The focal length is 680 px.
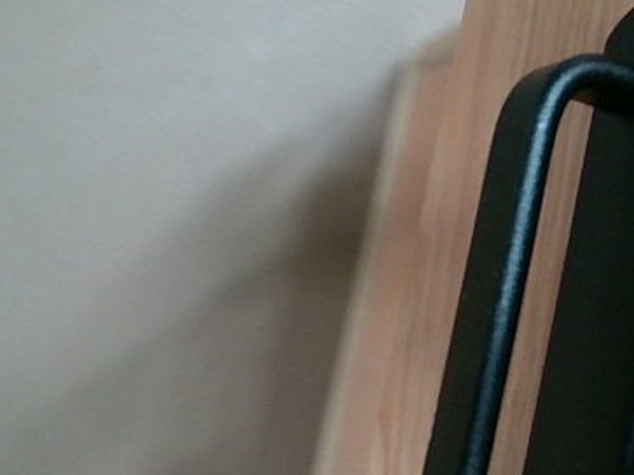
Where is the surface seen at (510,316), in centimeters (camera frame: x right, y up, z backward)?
(3.7, -1.5, -13.0)

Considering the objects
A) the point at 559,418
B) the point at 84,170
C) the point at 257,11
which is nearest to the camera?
the point at 559,418

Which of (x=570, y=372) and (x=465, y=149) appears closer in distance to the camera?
(x=570, y=372)

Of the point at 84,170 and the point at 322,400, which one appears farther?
the point at 322,400

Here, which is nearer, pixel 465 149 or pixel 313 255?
pixel 465 149

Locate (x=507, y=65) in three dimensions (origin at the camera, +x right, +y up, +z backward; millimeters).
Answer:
(62, 56, -223)

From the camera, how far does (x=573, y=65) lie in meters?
0.14

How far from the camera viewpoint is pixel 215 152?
1.216 feet

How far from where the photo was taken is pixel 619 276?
0.519 feet

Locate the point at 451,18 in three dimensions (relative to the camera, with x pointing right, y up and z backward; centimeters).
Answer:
(8.2, 13.3, -41.4)

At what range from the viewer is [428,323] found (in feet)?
0.78

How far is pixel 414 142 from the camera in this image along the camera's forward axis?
1.258 feet

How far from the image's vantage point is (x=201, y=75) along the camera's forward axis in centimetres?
36.8

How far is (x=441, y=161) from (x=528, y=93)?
0.376 feet

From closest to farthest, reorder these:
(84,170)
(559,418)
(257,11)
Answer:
(559,418), (84,170), (257,11)

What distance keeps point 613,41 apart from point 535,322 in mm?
76

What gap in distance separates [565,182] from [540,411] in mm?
61

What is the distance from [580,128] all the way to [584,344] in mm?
58

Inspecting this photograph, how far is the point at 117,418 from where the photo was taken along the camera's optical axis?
1.163ft

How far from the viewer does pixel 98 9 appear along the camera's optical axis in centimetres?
35.1

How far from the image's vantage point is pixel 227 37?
37.3 centimetres

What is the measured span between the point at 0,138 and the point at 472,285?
28.2 centimetres

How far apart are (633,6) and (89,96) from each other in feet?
0.87
